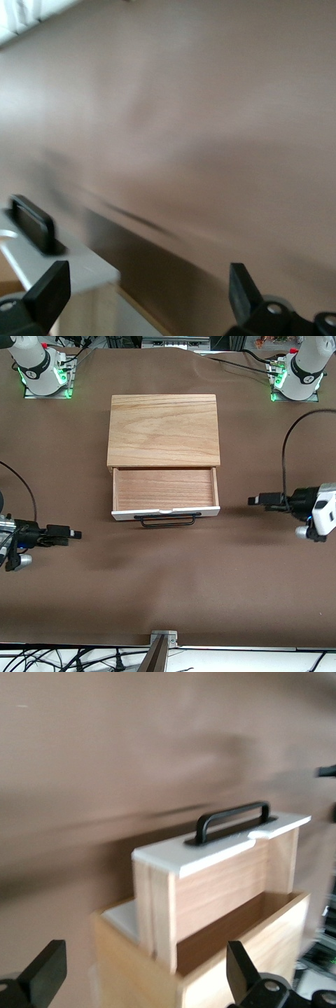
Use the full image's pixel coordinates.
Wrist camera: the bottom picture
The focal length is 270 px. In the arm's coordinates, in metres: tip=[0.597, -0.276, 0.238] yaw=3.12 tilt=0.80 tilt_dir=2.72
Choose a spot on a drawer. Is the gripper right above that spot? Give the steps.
Drawer: pixel (218, 881)
Going straight down, the gripper lands at: (17, 843)
Offset right in the picture: about 0.288 m
Offset up in the picture: about -0.130 m
Picture right, in the arm's axes = (cos(yaw), sin(yaw)) = (cos(3.12), sin(3.12)) = (-1.000, 0.022)
Picture up, in the arm's axes = (-sin(yaw), cos(yaw)) = (-0.022, -1.000)
Move = offset right * picture right + offset up * picture up = 0.288 * (-1.000, 0.022) + (-0.130) * (-0.022, -1.000) = (-0.285, 0.136) m
Goal = tip + move = (0.597, -0.276) + (-0.285, 0.136) = (0.312, -0.140) m
Length of the move = sqrt((-0.285)^2 + 0.136^2) = 0.316 m
Lined up (within 0.02 m)? 0.316 >= 0.02, so no
